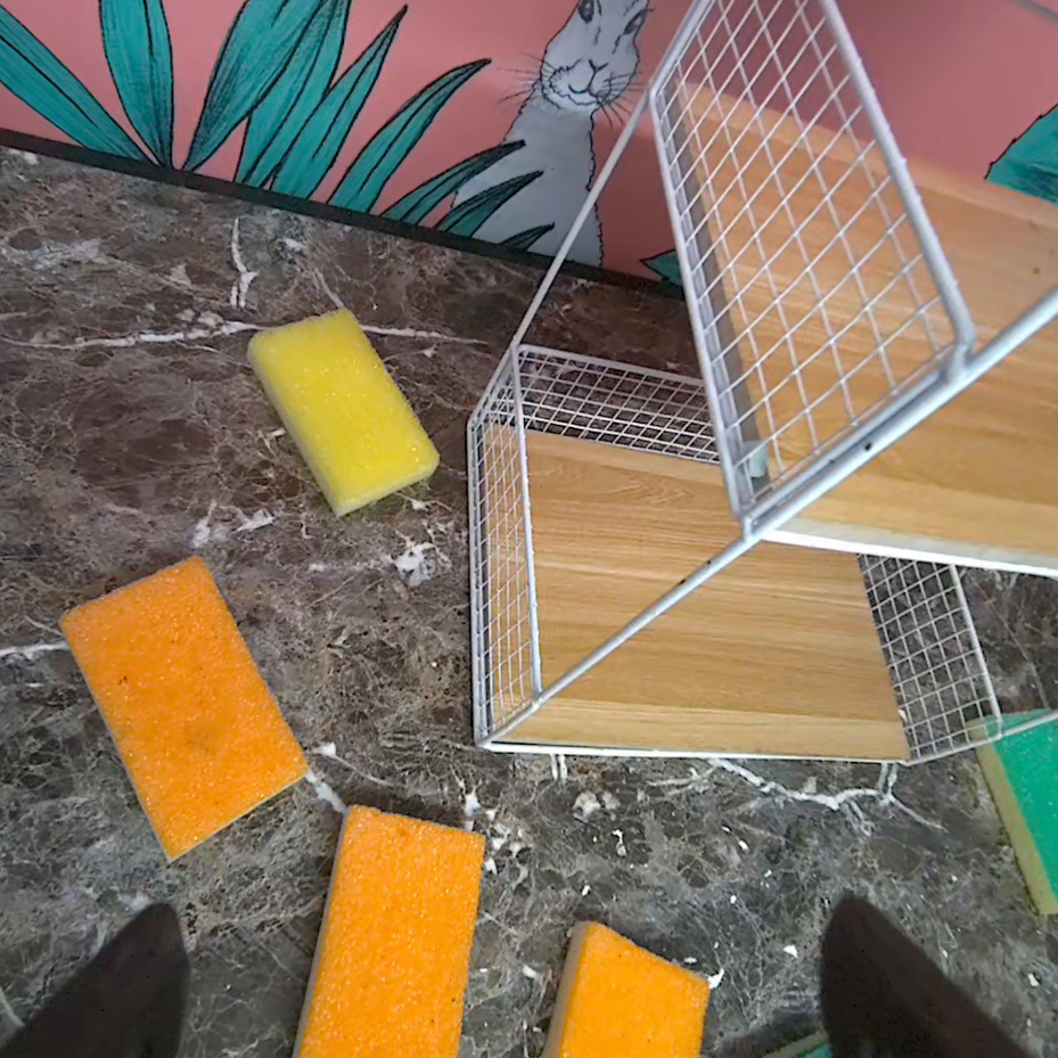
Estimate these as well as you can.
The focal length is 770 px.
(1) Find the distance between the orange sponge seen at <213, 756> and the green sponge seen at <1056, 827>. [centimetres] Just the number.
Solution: 53.6
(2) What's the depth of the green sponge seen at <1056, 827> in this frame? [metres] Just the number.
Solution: 0.512
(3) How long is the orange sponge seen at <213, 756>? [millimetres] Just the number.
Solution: 116
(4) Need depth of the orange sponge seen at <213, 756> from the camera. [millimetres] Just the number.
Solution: 352
